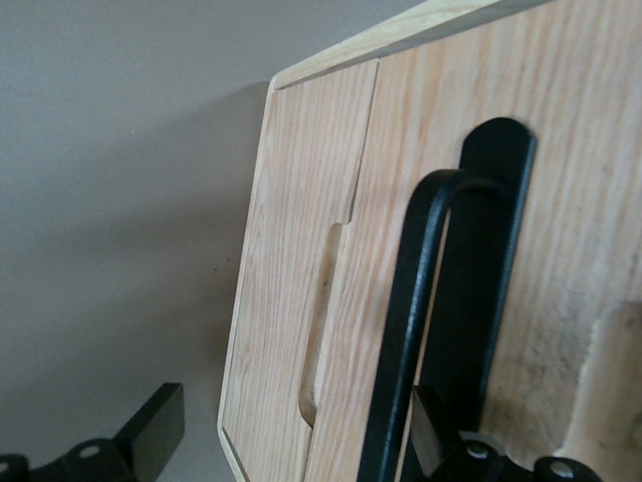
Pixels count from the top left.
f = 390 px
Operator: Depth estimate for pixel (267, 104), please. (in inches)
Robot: Looks like 13.5 inches.
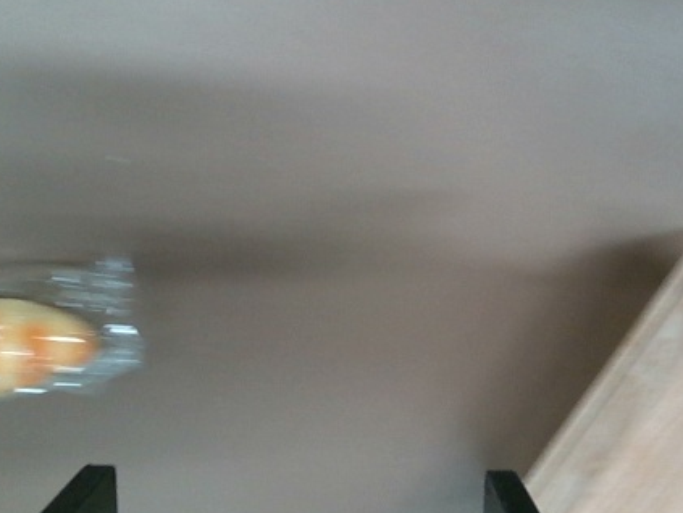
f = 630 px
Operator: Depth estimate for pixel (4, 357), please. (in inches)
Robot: Looks like 15.9 inches.
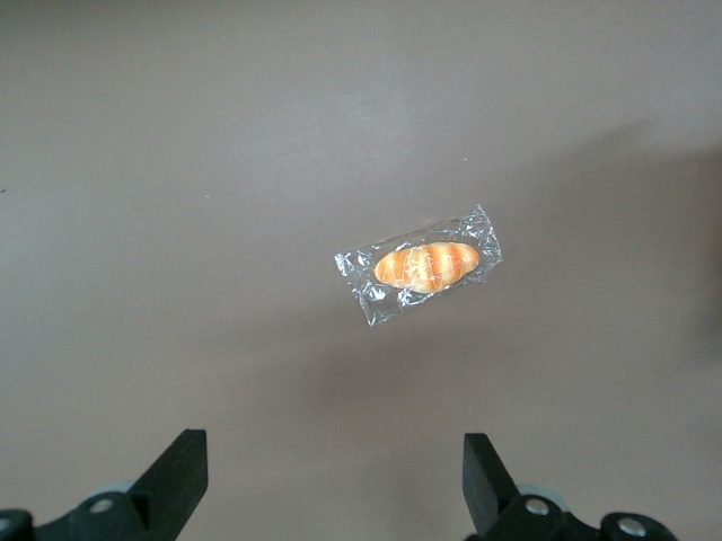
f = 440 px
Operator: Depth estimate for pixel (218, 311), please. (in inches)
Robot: Looks like 22.9 inches.
